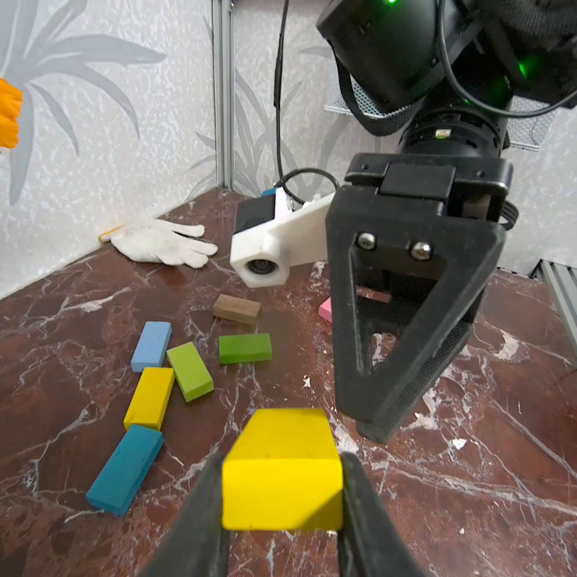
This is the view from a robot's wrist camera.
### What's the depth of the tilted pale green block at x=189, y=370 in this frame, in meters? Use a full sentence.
Measured from the camera, the tilted pale green block at x=189, y=370 is 0.342 m away.

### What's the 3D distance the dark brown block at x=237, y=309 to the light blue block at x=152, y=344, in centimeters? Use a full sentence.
Measured in 3D, the distance from the dark brown block at x=237, y=309 to the light blue block at x=152, y=344 is 11.0 cm.

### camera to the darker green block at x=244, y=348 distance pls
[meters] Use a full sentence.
The estimated depth of the darker green block at x=244, y=348 from the camera is 0.374 m.

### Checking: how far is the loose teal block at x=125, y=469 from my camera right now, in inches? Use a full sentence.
The z-distance from the camera to the loose teal block at x=125, y=469 is 10.3 in.

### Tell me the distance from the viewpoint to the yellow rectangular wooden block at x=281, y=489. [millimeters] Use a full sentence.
The yellow rectangular wooden block at x=281, y=489 is at a depth of 78 mm.

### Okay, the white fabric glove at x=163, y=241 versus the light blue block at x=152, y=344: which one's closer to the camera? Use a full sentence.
Comparing the white fabric glove at x=163, y=241 and the light blue block at x=152, y=344, the smaller distance from the camera belongs to the light blue block.

